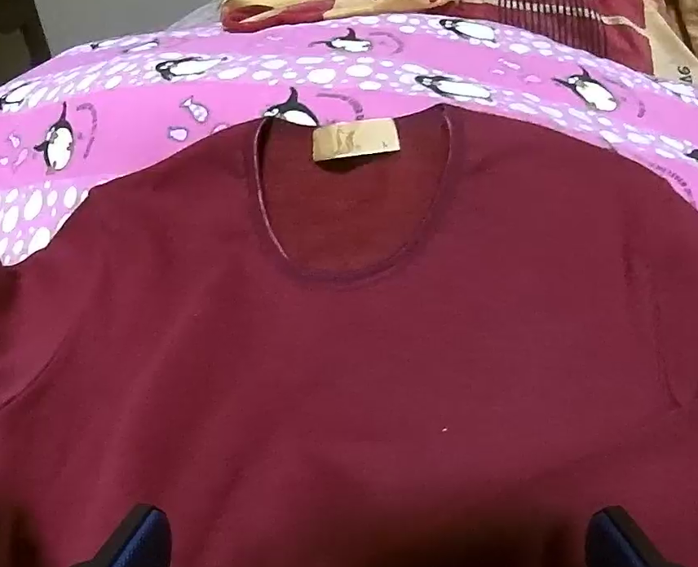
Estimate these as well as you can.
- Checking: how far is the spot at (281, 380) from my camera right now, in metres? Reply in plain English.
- Somewhere near 0.216 meters.
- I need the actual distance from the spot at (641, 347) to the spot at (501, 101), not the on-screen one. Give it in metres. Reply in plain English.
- About 0.180 meters, straight-line.
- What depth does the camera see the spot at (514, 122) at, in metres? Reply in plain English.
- About 0.240 meters from the camera.
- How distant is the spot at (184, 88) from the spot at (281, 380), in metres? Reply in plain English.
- Roughly 0.216 meters in a straight line.
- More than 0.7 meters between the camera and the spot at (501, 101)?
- No
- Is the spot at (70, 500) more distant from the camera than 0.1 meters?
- Yes
